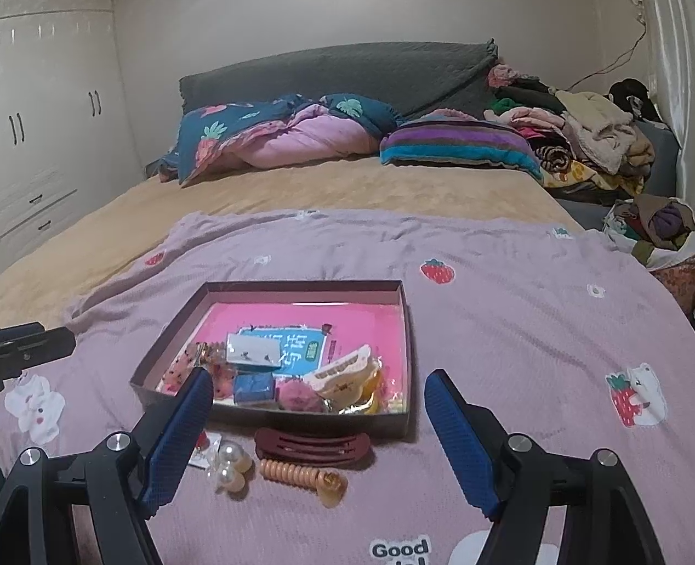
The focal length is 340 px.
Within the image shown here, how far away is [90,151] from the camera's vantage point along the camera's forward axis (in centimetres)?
193.0

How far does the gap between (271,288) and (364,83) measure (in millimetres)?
1824

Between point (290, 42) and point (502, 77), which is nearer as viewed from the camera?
point (502, 77)

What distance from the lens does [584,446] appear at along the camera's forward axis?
242mm

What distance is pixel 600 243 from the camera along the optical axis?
1.881ft

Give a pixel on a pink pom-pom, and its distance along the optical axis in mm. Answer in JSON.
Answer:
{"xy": [297, 395], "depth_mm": 304}

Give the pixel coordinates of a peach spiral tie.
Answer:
(300, 474)

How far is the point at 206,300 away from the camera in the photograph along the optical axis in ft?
1.622

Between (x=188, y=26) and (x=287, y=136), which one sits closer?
(x=287, y=136)

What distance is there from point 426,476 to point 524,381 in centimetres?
15.7

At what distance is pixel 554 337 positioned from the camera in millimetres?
372

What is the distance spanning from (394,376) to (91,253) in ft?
3.092

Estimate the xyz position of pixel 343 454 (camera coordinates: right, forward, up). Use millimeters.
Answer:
(-1, 273, -153)

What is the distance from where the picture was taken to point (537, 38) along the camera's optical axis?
1.496m

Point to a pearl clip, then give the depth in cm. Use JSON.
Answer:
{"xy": [230, 465], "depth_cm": 25.0}

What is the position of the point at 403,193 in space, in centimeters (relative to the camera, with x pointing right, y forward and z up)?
(16.0, 91.5, 24.7)

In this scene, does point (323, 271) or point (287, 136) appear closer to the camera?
point (323, 271)

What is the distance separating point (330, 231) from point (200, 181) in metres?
0.967

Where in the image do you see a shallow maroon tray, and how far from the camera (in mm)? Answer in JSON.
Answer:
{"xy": [407, 334], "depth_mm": 373}

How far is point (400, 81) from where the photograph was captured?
1.774 m

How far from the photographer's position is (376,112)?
128.7 cm

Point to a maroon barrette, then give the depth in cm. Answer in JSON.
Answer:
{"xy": [312, 443], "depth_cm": 28.5}
